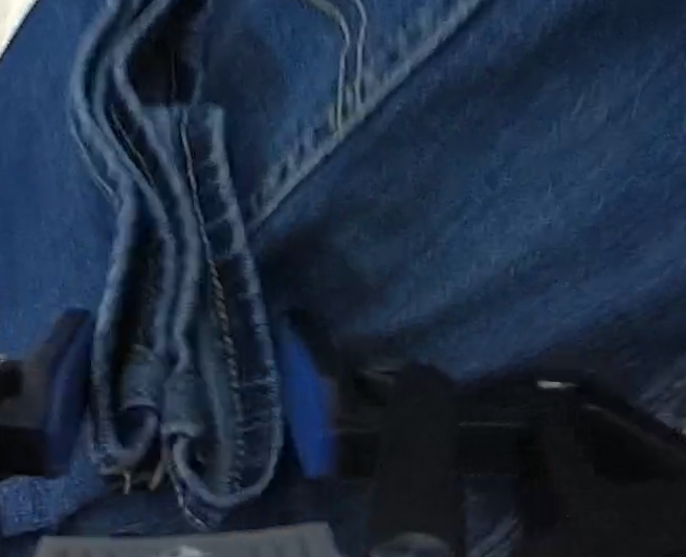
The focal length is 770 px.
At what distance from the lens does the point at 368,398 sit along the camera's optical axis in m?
0.098

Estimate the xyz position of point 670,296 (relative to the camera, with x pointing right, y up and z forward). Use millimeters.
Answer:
(45, -4, 101)

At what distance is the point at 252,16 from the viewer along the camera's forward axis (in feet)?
0.567

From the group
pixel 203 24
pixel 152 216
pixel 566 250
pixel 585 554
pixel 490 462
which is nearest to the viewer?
pixel 585 554

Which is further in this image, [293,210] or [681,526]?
[293,210]

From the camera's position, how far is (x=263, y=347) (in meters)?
0.133

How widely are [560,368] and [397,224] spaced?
4.1cm

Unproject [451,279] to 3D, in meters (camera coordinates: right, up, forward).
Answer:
(0.018, 0.000, 0.128)

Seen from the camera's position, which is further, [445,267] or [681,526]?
[445,267]

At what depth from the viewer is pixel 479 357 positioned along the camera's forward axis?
0.404 ft

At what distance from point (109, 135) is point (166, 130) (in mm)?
16

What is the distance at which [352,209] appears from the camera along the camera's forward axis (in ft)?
0.465

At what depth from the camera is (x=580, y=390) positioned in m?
0.100

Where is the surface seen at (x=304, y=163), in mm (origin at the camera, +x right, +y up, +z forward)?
(-7, 22, 147)

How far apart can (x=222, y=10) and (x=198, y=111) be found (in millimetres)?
39

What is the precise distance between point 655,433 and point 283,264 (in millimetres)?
80

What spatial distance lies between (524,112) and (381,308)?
0.137 feet

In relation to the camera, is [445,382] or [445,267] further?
[445,267]

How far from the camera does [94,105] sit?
16.5 centimetres

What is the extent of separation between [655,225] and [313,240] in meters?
0.064

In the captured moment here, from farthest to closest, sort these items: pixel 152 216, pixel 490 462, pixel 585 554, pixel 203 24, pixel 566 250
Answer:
1. pixel 203 24
2. pixel 152 216
3. pixel 566 250
4. pixel 490 462
5. pixel 585 554

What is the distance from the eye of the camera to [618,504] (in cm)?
6.9

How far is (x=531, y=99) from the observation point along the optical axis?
0.384 ft
